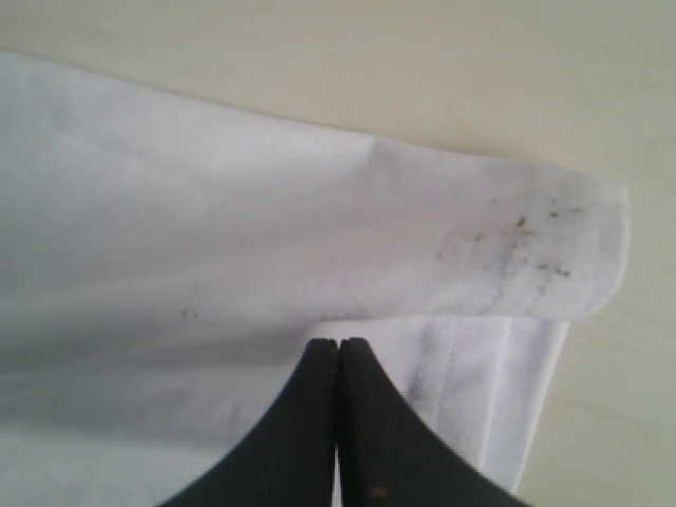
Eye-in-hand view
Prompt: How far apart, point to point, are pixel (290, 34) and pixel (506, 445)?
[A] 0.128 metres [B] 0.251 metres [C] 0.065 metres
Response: [A] 0.128 metres

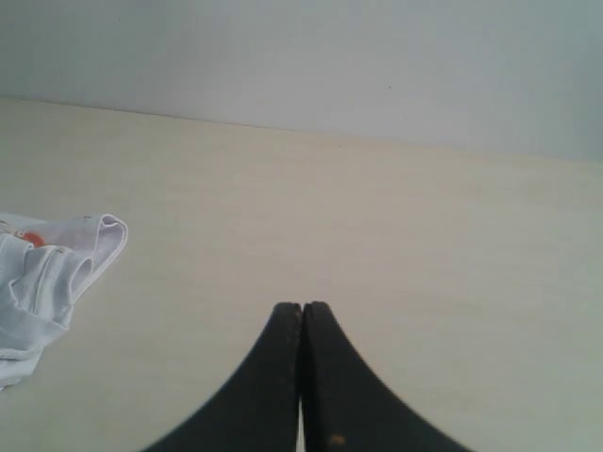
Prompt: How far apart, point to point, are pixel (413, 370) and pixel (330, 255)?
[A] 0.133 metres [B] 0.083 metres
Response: [A] 0.133 metres

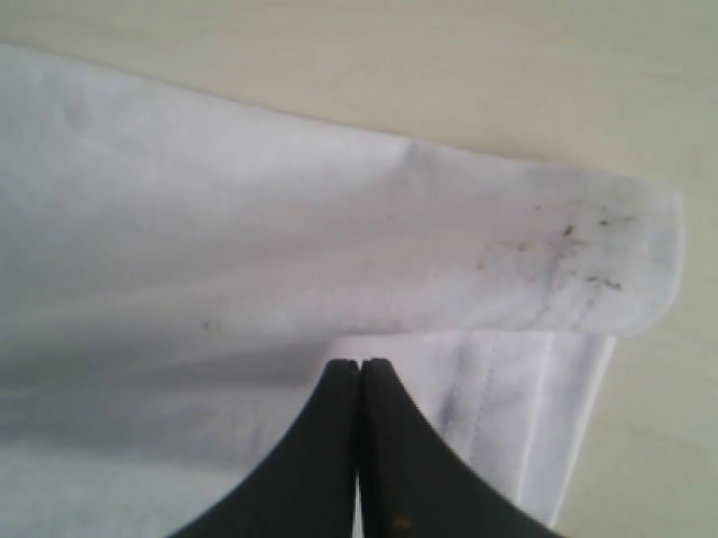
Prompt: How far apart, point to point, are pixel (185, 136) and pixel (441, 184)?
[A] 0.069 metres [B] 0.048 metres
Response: [A] 0.069 metres

